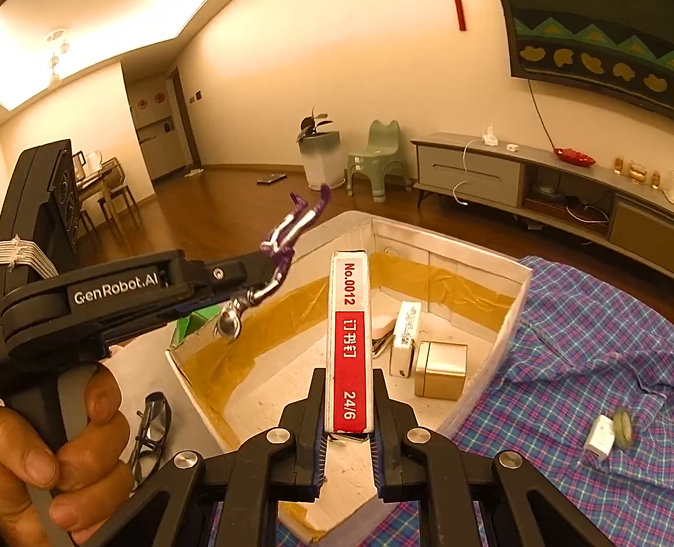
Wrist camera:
Question: How far is the surface at (561, 370) from me, looking through this camera?
Answer: 0.26 m

Question: The surface at (391, 191) is how far from the surface at (561, 370)?
Answer: 2.03 m

Question: The surface at (456, 158) — depth?
Answer: 1.42 m

Question: Pick the nearer of the surface at (105, 155) and the surface at (236, 222).
Answer: The surface at (236, 222)

Question: Estimate how far from the lens the surface at (422, 397) is.
Answer: 0.30 m

Question: Could you estimate how far the surface at (391, 191) is from the camera?
Answer: 2.16 m

Question: Need depth of the surface at (410, 207) from the camera.
Answer: 1.87 m

